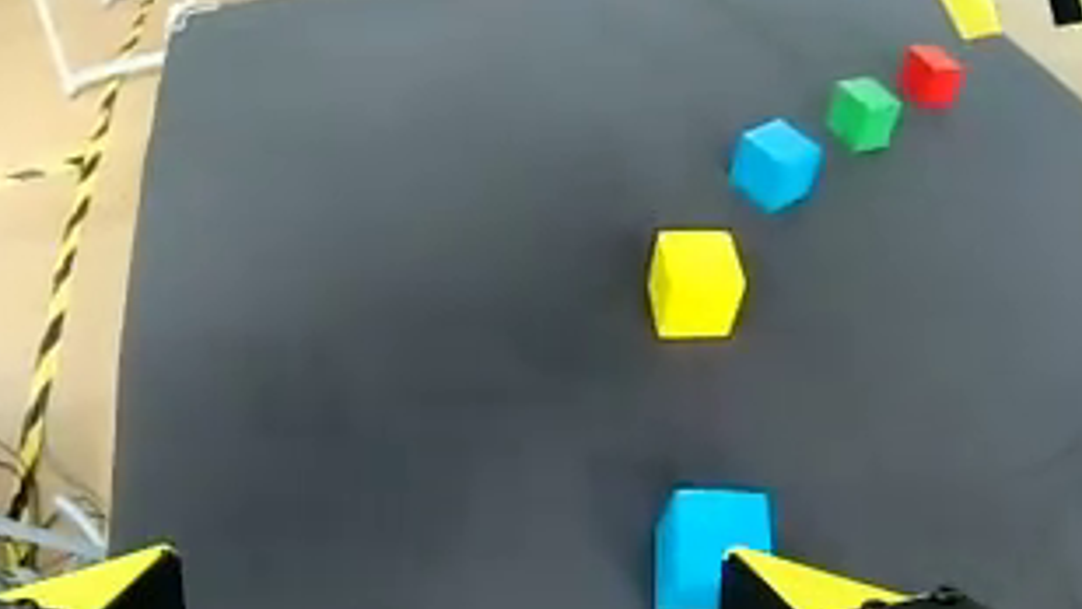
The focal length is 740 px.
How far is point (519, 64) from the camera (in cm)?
43.1
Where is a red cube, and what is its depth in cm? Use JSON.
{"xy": [933, 78], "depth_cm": 39.5}
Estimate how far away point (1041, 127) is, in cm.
40.3
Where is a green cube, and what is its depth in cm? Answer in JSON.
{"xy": [863, 113], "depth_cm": 36.0}
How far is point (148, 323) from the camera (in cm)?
29.8
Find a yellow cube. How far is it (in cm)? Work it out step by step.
Position in the image: (691, 264)
Opposite edges: (696, 232), (696, 337)
Apparent size = 337 − 232 = 105 px
Actual size ≈ 4.1 cm
Depth = focal length × actual size / apparent size = 740 × 4.1 / 105 = 28.9 cm
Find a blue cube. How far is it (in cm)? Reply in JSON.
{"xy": [779, 166], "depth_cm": 32.3}
